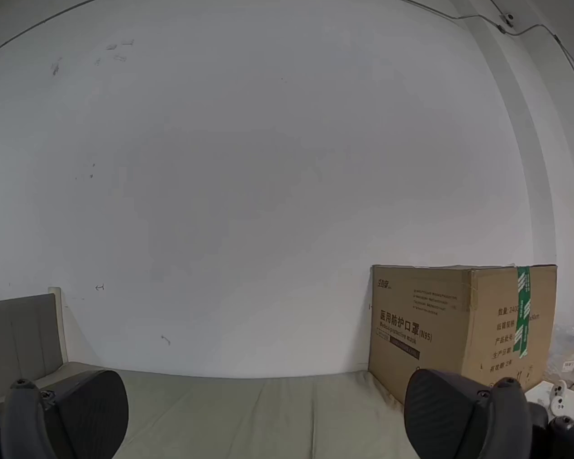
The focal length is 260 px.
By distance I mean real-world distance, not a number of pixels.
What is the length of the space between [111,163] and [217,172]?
543 millimetres

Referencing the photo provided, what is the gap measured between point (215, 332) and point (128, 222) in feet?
2.060

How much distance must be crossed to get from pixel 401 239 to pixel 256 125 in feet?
2.858

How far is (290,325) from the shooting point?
104.8cm

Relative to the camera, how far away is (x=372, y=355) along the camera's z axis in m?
1.035

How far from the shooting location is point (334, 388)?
2.897ft

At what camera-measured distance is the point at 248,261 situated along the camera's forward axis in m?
1.062

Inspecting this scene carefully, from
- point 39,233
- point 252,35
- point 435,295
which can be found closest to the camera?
point 435,295

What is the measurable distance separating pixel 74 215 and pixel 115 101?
0.642 meters

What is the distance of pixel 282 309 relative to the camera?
3.455 ft

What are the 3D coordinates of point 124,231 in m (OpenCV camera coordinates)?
(-0.725, -0.003, 1.000)

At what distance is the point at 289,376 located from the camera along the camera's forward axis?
1004mm

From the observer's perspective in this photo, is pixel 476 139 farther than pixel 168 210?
Yes

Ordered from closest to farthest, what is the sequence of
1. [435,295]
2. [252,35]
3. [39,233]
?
1. [435,295]
2. [39,233]
3. [252,35]

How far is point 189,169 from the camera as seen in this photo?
107.9cm

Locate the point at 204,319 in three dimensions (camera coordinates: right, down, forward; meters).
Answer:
(-0.347, 0.381, 1.001)

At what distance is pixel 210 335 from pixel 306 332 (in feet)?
1.378

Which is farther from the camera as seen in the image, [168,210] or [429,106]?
[429,106]

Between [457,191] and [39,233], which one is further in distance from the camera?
[457,191]

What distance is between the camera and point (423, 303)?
0.728 meters

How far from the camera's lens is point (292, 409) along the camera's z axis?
723 millimetres

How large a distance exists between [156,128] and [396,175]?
118.9 cm

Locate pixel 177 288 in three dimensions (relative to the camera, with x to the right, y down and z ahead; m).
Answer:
(-0.466, 0.248, 1.003)
